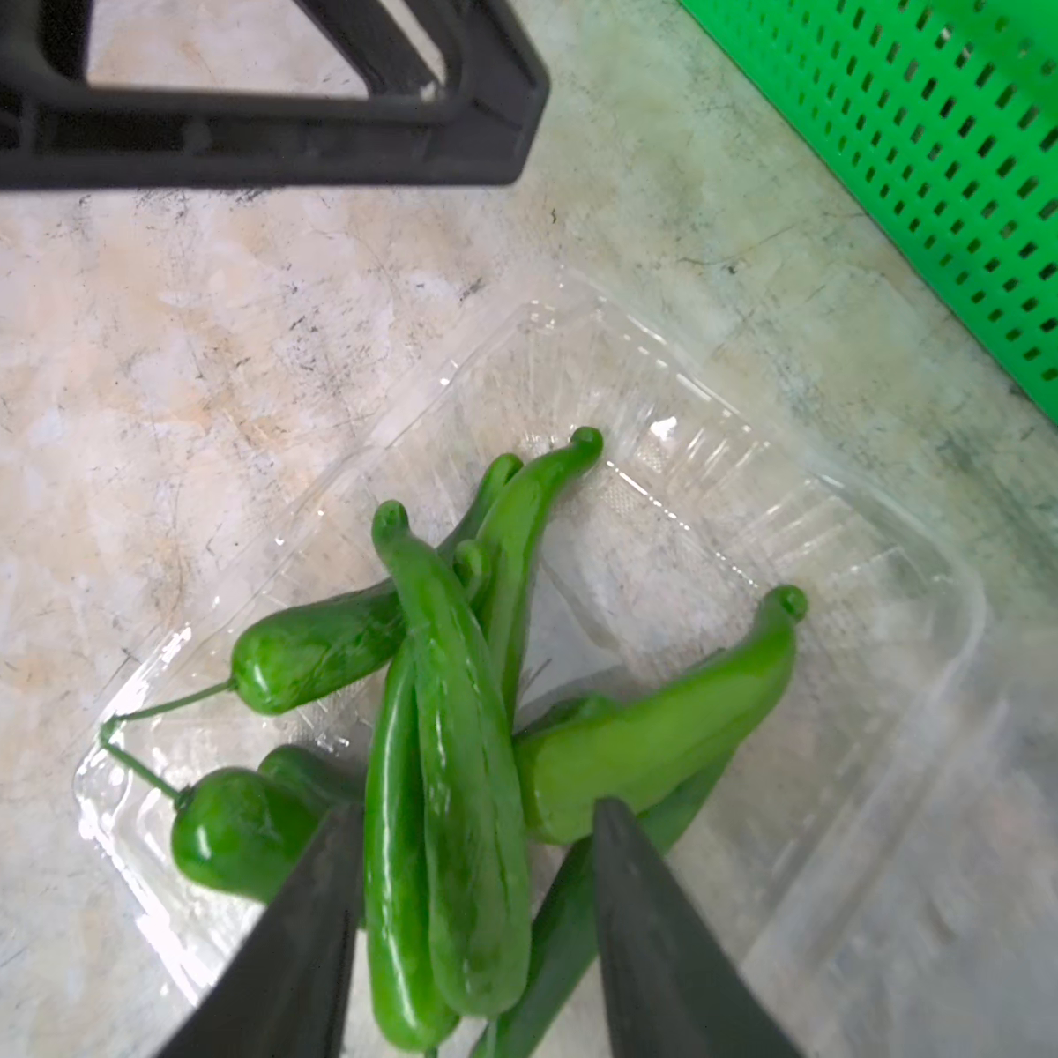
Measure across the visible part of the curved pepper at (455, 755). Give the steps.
Physical size ≈ 1.8 cm
Edges: (420, 761), (511, 748)
Size in pixels = sqrt((511 - 420)^2 + (761 - 748)^2) = 92 px
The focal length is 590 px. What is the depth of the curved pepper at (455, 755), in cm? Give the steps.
Distance = focal length * physical size / size in pixels = 590 * 1.8 / 92 = 11.5 cm
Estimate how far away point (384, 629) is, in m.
0.143
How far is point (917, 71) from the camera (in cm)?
16.2
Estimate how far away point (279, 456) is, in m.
0.207
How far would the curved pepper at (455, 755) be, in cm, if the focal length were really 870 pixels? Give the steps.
Distance = focal length * physical size / size in pixels = 870 * 1.8 / 92 = 17.0 cm
